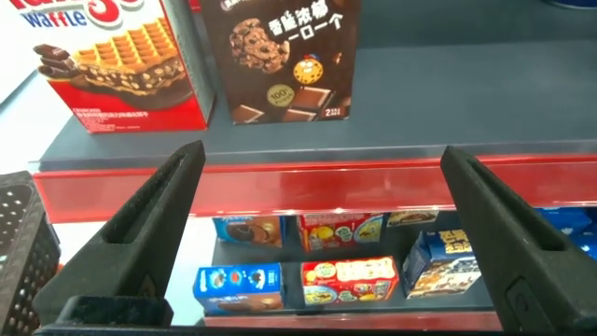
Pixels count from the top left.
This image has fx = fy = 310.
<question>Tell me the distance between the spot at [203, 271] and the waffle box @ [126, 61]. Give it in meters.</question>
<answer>0.347 m</answer>
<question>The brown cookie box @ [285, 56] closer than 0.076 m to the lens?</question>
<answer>no</answer>
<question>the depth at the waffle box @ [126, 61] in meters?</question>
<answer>0.173 m</answer>
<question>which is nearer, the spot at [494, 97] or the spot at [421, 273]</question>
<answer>the spot at [494, 97]</answer>
